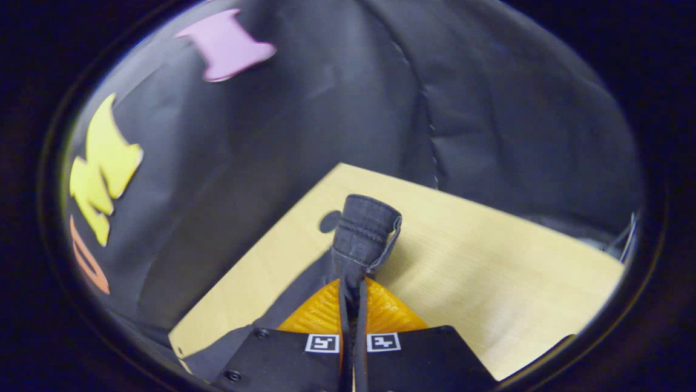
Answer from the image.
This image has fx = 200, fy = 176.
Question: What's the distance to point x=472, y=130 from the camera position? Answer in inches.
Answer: ~22.7 in

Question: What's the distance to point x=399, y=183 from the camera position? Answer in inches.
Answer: ~13.1 in

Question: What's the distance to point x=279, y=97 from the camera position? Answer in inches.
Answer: ~14.8 in

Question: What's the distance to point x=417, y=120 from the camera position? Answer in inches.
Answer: ~23.4 in

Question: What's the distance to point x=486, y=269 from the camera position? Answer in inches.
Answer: ~5.9 in

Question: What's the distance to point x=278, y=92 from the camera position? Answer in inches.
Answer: ~14.5 in

